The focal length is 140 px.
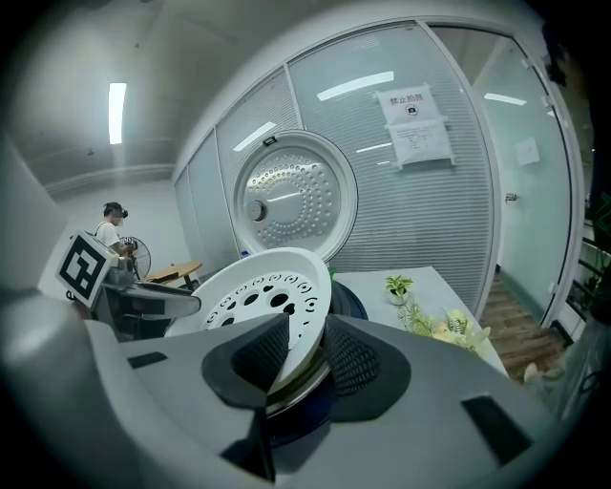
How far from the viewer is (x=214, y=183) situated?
155.9cm

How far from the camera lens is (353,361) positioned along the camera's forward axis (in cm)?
6.8

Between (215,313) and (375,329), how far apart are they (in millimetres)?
211

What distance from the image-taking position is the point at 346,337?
77 millimetres

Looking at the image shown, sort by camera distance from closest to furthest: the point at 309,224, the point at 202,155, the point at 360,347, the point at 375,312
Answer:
the point at 360,347, the point at 309,224, the point at 375,312, the point at 202,155

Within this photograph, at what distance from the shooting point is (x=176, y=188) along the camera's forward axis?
2403mm

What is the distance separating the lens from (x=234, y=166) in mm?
1299

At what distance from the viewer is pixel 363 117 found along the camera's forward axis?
66.0 cm

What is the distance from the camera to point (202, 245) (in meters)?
2.195

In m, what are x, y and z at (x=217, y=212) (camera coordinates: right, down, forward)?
(-1.117, -0.403, 1.672)

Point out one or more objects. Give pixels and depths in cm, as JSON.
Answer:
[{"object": "white perforated steamer tray", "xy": [267, 286], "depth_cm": 19.3}]

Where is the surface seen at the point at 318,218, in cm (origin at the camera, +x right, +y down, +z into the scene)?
(2.5, -4.5, 24.9)

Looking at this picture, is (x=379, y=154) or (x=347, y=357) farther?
(x=379, y=154)

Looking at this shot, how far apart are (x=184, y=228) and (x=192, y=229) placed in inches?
20.16

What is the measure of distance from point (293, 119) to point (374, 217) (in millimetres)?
905

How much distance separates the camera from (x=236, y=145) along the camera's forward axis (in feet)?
3.981

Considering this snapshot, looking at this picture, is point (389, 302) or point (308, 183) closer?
point (308, 183)

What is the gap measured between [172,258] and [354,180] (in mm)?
3714
